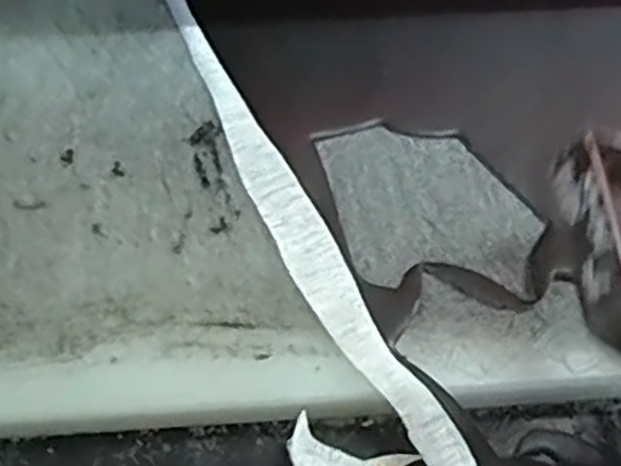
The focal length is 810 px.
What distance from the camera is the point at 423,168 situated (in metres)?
0.469

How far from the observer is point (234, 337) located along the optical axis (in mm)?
417

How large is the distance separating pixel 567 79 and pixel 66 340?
338mm

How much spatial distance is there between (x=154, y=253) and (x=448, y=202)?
0.546ft

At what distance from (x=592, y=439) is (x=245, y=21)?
0.329 meters

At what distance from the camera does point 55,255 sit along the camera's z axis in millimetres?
441

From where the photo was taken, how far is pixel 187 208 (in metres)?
0.455

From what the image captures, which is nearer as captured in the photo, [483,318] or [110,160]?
[483,318]

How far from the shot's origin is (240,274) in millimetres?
434

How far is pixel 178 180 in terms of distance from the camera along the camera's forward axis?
464mm

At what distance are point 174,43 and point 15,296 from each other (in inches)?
7.47

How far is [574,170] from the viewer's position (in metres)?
0.379

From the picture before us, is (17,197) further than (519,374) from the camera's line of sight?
Yes

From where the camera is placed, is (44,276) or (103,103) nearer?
(44,276)

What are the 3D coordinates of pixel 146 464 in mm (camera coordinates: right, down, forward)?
(-86, 121, 418)

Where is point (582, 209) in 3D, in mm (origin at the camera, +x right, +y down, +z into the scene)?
(123, -11, 364)

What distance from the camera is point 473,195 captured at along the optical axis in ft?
1.506

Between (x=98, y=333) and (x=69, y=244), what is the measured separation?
57 mm

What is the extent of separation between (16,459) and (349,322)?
0.189m

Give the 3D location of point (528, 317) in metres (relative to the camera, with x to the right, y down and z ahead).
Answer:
(0.114, 0.044, 0.419)

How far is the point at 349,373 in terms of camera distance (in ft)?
1.332
